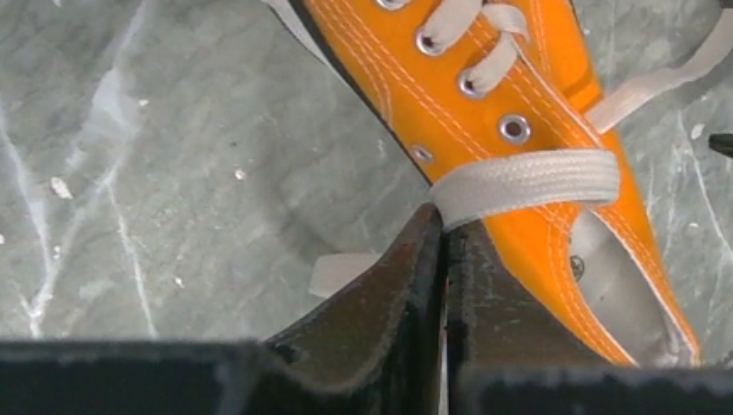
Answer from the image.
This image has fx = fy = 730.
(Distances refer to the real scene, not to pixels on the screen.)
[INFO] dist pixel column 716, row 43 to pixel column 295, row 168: 190 millimeters
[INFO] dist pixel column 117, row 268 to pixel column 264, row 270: 44 millimeters
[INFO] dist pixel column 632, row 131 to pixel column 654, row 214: 44 millimeters
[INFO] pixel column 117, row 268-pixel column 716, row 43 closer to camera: pixel column 117, row 268
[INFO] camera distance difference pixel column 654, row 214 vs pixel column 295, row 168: 71 millimeters
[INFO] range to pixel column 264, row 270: 250 millimeters
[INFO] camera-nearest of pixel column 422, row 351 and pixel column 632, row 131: pixel column 422, row 351
